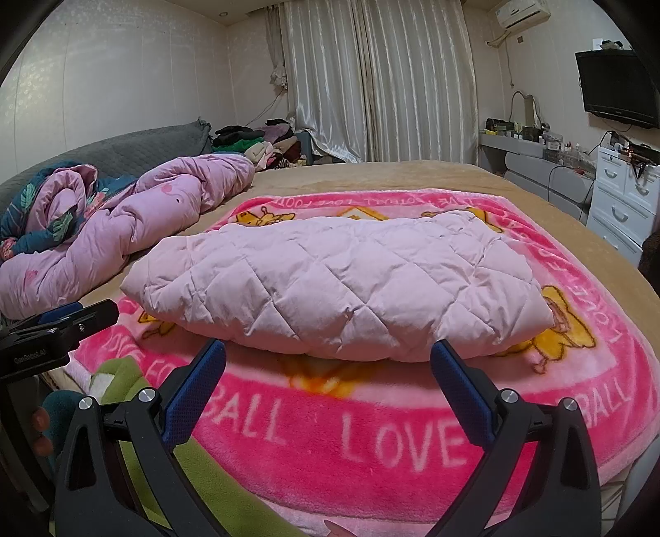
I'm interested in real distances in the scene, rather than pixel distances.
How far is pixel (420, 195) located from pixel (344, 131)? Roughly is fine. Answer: 2150 millimetres
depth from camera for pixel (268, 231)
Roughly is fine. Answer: 370 millimetres
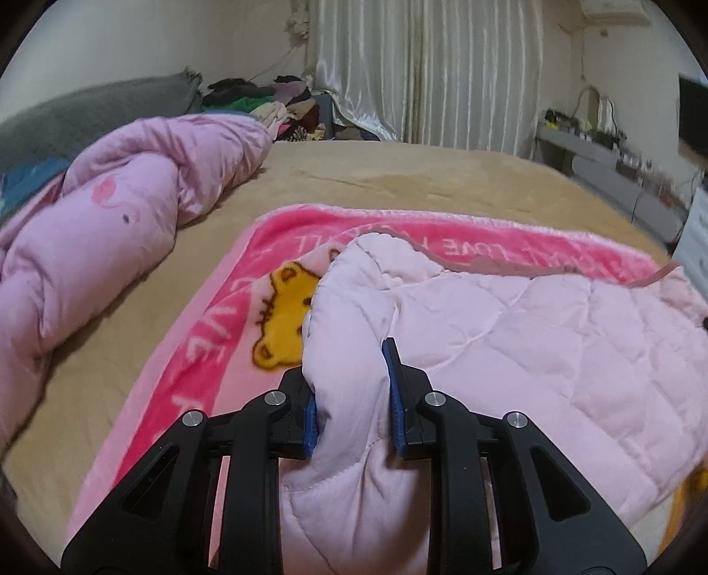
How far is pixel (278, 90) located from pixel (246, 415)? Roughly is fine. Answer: 2106 millimetres
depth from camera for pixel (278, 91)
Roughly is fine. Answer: 1529 millimetres
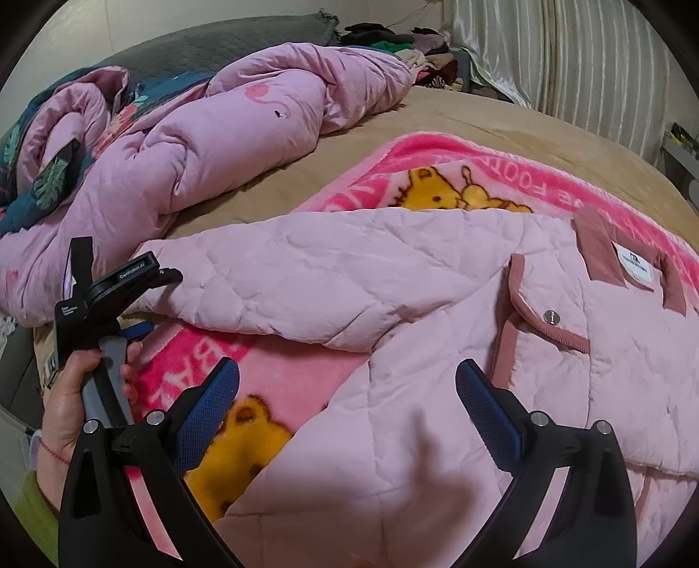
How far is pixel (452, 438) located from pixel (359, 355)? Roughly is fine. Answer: 107 millimetres
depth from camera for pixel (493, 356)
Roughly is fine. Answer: 175 millimetres
